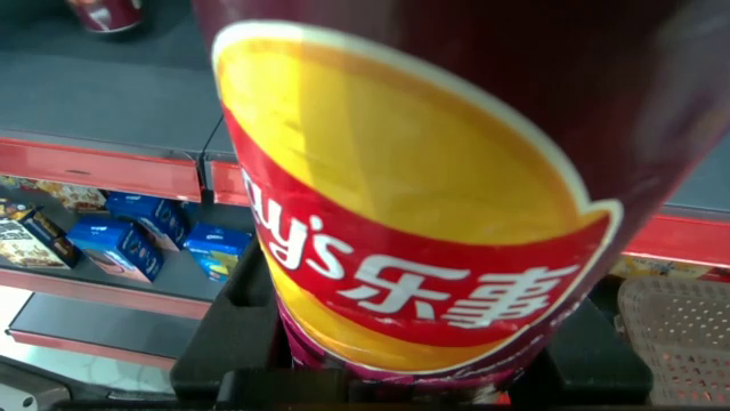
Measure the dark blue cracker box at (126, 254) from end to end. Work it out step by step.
True size ≈ 15.4 cm
Edge pixels: (84, 217), (153, 278)
Size in the image = √((153 - 84)² + (278 - 217)²) = 92 px
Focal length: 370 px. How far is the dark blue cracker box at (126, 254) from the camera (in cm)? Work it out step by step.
Depth = focal length × true size / size in the image = 370 × 15.4 / 92 = 61.9 cm
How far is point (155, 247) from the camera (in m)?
0.715
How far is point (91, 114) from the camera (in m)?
0.392
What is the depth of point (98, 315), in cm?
105.8
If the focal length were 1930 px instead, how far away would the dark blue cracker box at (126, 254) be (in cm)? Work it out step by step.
Depth = focal length × true size / size in the image = 1930 × 15.4 / 92 = 323.1 cm
